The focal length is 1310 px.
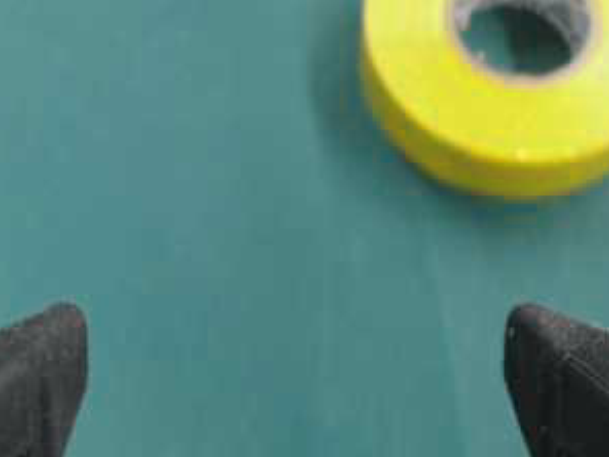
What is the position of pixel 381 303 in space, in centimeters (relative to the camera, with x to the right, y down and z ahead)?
(1.8, 1.7, 29.8)

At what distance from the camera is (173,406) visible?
0.29 metres

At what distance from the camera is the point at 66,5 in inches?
12.91

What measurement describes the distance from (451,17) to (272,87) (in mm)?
46

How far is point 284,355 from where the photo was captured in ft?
0.96

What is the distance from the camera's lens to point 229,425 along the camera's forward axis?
285 mm

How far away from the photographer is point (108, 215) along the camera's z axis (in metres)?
0.30

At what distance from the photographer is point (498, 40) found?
12.96 inches

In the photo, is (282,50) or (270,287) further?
(282,50)

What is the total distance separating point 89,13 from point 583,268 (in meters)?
0.14

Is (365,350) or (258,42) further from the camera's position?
(258,42)

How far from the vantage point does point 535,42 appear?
12.96 inches

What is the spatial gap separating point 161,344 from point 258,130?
0.06 m

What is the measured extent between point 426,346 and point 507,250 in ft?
0.10

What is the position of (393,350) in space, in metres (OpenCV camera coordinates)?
(0.020, 0.027, 0.294)

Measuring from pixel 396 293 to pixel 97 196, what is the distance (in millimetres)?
73

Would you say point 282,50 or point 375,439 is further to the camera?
point 282,50

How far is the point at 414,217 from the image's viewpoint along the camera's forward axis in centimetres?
30.8

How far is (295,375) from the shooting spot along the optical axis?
0.953 feet

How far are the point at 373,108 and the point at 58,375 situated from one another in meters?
0.18

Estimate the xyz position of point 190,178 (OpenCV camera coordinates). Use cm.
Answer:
(-2.7, -1.2, 30.9)
